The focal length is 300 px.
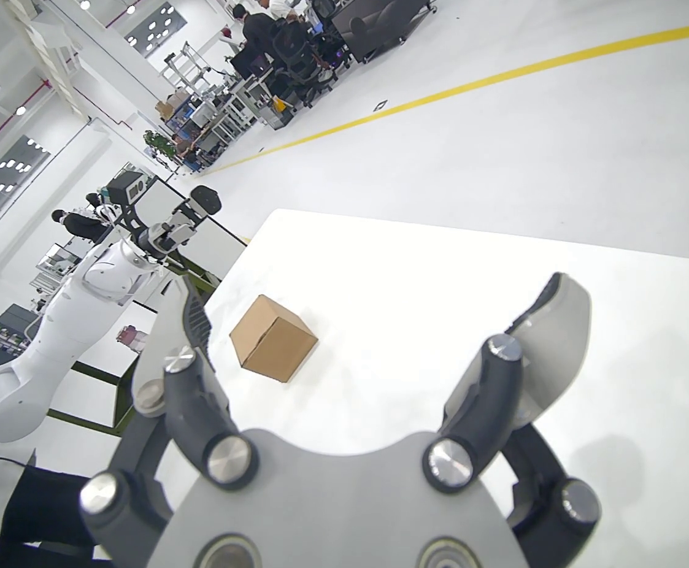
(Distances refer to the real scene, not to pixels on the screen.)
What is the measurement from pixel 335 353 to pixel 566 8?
2586 millimetres

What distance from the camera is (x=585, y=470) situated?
196 mm

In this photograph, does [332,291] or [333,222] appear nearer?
[332,291]

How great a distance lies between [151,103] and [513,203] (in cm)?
586.6

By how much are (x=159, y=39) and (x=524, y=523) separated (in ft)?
26.576

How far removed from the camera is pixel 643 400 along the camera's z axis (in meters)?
0.190

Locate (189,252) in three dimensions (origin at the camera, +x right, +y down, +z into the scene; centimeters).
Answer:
(-84.4, -17.7, 158.7)

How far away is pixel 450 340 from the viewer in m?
0.313

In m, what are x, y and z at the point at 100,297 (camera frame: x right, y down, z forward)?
(-0.437, 0.024, 0.519)

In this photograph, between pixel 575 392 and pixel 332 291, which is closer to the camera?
pixel 575 392

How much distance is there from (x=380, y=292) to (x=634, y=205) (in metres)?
0.951

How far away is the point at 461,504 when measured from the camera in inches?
2.11

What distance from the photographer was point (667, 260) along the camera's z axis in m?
0.211

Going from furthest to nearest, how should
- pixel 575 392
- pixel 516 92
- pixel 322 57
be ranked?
1. pixel 322 57
2. pixel 516 92
3. pixel 575 392

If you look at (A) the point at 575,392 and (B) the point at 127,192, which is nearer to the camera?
(A) the point at 575,392

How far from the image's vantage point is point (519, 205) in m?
1.061

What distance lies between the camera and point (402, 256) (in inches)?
16.60

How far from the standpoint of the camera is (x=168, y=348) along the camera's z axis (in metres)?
0.089

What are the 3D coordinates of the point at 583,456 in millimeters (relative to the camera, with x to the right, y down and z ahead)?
(170, 125, 200)

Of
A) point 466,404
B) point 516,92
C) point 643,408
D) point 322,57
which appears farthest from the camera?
point 322,57

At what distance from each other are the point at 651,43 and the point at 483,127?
78.9 centimetres

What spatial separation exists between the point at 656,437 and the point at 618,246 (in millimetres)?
864

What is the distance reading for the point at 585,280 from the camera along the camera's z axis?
0.249 meters
